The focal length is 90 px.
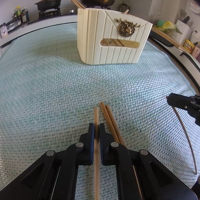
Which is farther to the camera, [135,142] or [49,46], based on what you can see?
[49,46]

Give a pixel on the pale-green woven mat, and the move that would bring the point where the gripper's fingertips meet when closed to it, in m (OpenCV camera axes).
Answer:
(42, 92), offset (-0.097, -0.052, 0.020)

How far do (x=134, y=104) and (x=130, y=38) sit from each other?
137 mm

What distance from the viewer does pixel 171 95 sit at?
0.13m

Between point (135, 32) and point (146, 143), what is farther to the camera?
point (135, 32)

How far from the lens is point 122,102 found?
159 millimetres

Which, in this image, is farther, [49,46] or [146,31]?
[49,46]

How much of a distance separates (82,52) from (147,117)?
0.18 m

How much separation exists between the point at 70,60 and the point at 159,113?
0.23 m

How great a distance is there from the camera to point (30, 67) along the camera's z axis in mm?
181

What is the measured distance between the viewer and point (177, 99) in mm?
115

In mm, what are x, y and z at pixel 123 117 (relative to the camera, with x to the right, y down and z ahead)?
(37, 27, 144)

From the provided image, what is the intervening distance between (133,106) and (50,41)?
0.35 metres

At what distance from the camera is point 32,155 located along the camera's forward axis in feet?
0.30

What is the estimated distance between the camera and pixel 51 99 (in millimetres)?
145

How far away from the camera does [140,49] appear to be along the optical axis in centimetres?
19.2

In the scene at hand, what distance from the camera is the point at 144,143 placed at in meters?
0.12

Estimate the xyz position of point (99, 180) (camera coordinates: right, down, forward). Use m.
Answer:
(0.001, 0.103, 0.089)
